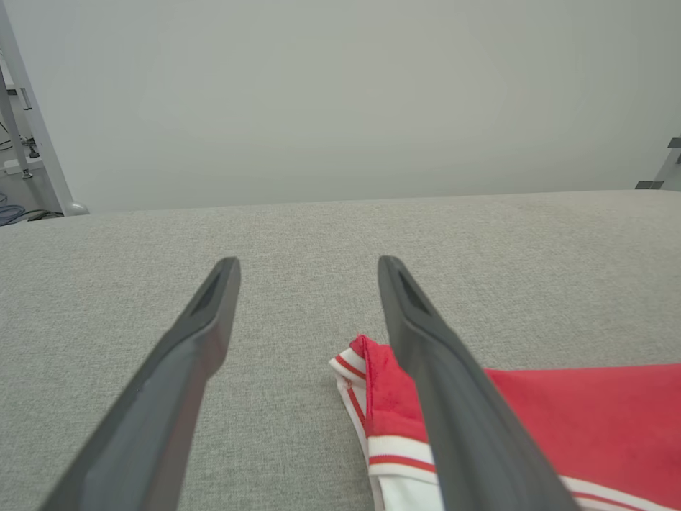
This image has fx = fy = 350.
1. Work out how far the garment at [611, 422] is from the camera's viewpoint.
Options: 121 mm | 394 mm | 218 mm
218 mm
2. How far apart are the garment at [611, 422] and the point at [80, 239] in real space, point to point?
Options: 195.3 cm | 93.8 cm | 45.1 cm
45.1 cm
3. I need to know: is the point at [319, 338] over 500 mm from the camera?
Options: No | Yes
No
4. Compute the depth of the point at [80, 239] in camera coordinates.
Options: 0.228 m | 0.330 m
0.330 m
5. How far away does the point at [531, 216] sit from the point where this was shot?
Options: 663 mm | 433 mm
433 mm
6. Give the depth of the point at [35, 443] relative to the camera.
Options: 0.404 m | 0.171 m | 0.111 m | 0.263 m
0.171 m
